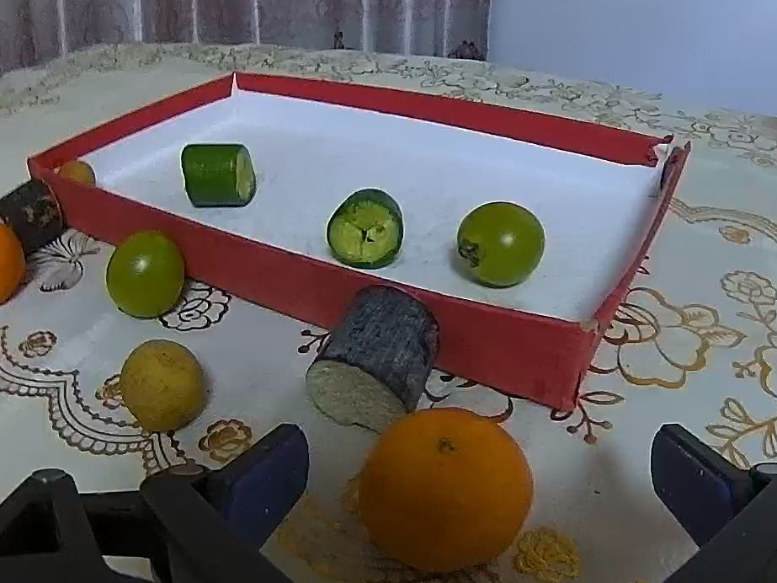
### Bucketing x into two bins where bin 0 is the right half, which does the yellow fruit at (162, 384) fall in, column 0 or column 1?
column 1

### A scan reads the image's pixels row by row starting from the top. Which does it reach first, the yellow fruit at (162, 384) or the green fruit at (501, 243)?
the green fruit

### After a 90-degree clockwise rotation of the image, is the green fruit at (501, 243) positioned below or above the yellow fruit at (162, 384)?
below

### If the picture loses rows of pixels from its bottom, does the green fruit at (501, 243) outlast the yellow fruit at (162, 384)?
yes

